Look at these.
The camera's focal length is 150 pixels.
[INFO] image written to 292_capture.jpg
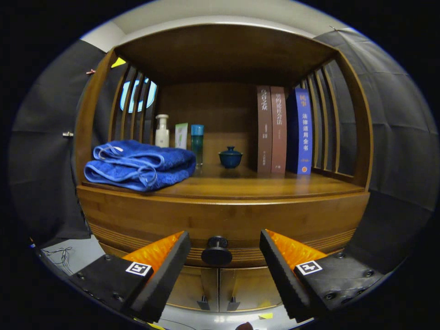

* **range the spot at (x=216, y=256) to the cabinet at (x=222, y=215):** 58 millimeters.
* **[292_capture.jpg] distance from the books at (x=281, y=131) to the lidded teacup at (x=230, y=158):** 157 millimeters.
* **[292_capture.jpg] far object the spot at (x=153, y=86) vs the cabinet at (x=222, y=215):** The spot at (x=153, y=86).
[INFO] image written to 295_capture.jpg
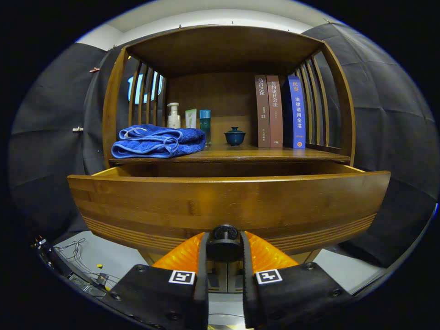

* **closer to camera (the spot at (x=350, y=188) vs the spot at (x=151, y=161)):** The spot at (x=350, y=188).
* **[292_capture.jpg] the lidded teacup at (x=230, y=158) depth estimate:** 402 millimeters.
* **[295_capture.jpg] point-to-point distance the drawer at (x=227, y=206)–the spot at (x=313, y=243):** 129 millimeters.
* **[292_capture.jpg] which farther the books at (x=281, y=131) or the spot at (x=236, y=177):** The books at (x=281, y=131).
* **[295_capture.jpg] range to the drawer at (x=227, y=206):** 140 millimeters.
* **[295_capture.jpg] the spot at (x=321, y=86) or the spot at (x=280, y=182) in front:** The spot at (x=280, y=182).
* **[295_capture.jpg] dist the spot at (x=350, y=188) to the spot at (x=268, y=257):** 139 millimeters.
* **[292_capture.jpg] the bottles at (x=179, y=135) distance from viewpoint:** 423 millimeters.
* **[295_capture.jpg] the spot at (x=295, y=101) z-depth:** 360 millimeters.
